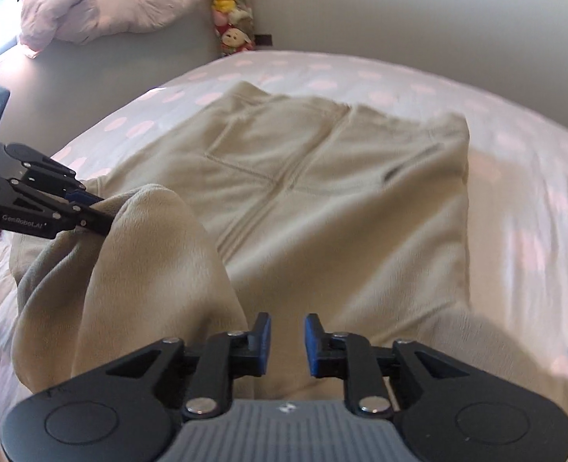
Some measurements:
viewer distance to the spot at [340, 43]	157cm
estimated depth of the spot at [351, 166]	37cm
farthest of the spot at [241, 203] and the spot at [179, 108]	the spot at [179, 108]
the spot at [291, 272] z-depth	26cm
farther from camera (the spot at [239, 288] vs the spot at [73, 159])	the spot at [73, 159]
Euclidean distance the spot at [340, 43] to the spot at [351, 166]	166cm
real distance the spot at [179, 108] to the spot at [241, 203]	44cm
